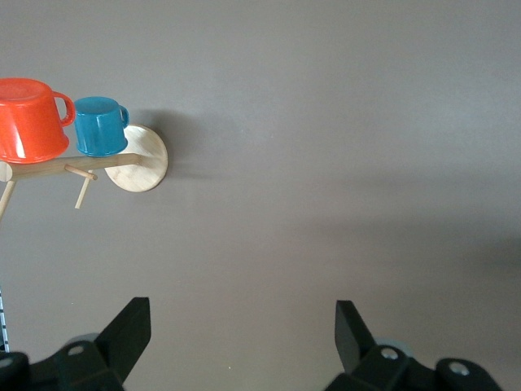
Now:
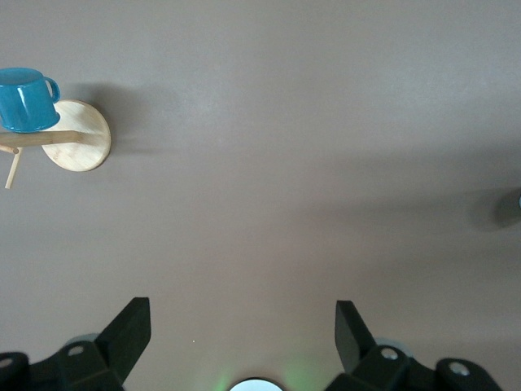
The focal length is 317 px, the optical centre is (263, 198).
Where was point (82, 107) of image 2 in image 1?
[144, 131]
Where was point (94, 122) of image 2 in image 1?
[154, 146]
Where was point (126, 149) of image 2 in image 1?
[181, 173]
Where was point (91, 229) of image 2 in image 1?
[141, 247]
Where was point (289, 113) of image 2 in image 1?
[344, 148]
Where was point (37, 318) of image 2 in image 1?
[82, 328]
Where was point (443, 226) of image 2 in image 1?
[500, 272]
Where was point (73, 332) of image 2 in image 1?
hidden
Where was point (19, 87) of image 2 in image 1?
[98, 116]
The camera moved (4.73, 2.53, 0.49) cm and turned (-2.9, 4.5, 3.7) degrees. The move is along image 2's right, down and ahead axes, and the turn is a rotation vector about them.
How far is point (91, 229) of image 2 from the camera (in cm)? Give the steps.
Same point in image 1: (141, 247)
Lens distortion: small
Without the rotation = (141, 247) rotated by (2.9, -4.5, -3.7) degrees = (116, 241)
Shift in x = 116 − 91 = 25 px
Pixels from centre = 116 − 263 = -147 px
Depth = (focal length × move right − pixels from centre × move ahead) / shift = (317 × 4.73 − (-147) × 0.49) / 25 = (1499.41 − (-72.03)) / 25 = 1571.44 / 25 = 62.9 cm
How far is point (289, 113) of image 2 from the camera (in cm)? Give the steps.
Same point in image 1: (344, 148)
Lens distortion: small
Without the rotation = (344, 148) rotated by (2.9, -4.5, -3.7) degrees = (315, 128)
Shift in x = 315 − 289 = 26 px
Pixels from centre = 315 − 263 = 52 px
Depth = (focal length × move right − pixels from centre × move ahead) / shift = (317 × 4.73 − 52 × 0.49) / 26 = (1499.41 − 25.48) / 26 = 1473.93 / 26 = 56.7 cm
